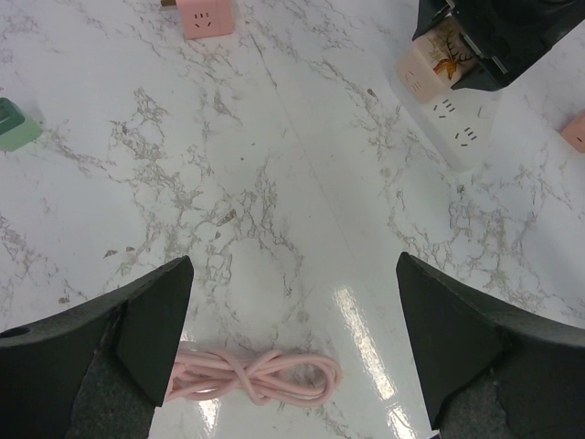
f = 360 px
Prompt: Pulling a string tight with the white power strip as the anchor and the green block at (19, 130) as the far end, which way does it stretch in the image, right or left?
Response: Left.

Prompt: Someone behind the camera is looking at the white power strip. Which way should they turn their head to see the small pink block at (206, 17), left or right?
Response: Left.

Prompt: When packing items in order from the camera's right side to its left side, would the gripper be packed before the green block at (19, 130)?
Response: Yes.

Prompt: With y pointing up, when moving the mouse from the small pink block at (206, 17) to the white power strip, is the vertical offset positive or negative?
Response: Negative.

